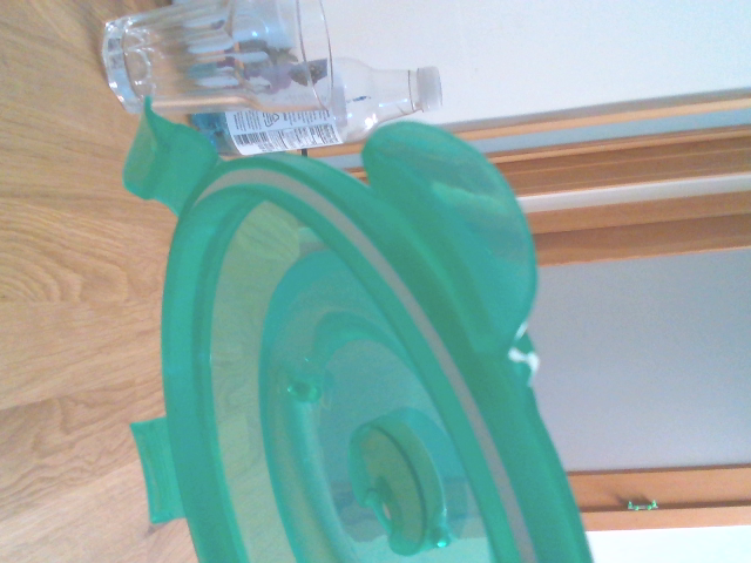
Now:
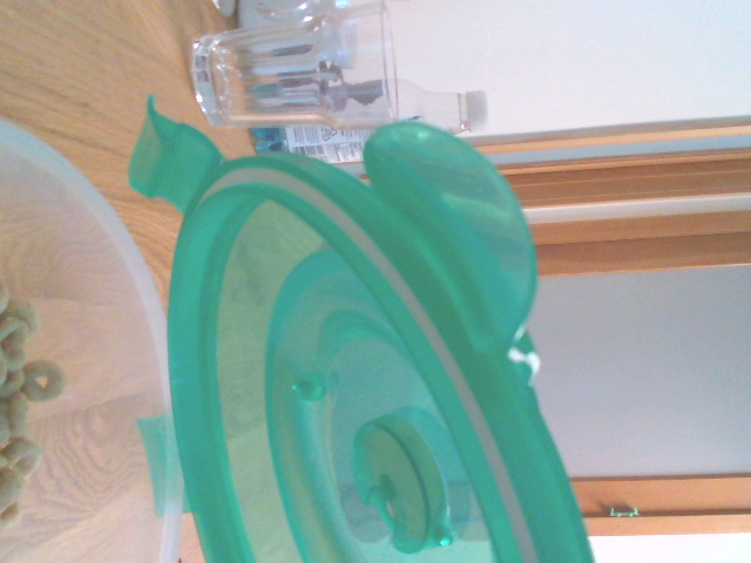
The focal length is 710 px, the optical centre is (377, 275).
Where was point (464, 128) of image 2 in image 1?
[415, 108]
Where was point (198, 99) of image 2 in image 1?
[112, 85]
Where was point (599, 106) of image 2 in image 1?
[591, 81]
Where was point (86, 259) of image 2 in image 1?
out of view
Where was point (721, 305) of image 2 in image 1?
[740, 288]
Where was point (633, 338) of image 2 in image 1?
[648, 324]
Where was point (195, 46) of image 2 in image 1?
[108, 28]
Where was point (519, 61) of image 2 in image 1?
[503, 37]
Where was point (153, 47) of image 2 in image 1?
[45, 30]
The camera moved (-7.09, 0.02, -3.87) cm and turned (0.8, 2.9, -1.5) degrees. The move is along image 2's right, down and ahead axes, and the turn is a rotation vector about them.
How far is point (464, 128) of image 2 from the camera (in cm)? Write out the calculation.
Same point in image 1: (415, 108)
Lens distortion: small
Corrected for the turn = (415, 108) rotated by (-0.8, -2.9, 1.5) degrees = (383, 119)
Shift in x = 383 - 464 = -81 px
Pixels from centre = 383 - 377 = 6 px
Depth = (focal length * move right - pixels from centre * move ahead) / shift = (710 * (-7.09) - 6 * (-3.87)) / (-81) = (-5033.9 - (-23.22)) / (-81) = -5010.68 / (-81) = 61.9 cm
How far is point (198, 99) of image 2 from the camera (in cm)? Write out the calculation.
Same point in image 1: (112, 85)
Lens distortion: small
Corrected for the turn = (112, 85) rotated by (-0.8, -2.9, 1.5) degrees = (76, 84)
Shift in x = 76 - 198 = -122 px
Pixels from centre = 76 - 377 = -301 px
Depth = (focal length * move right - pixels from centre * move ahead) / shift = (710 * (-7.09) - (-301) * (-3.87)) / (-122) = (-5033.9 - 1164.87) / (-122) = -6198.77 / (-122) = 50.8 cm
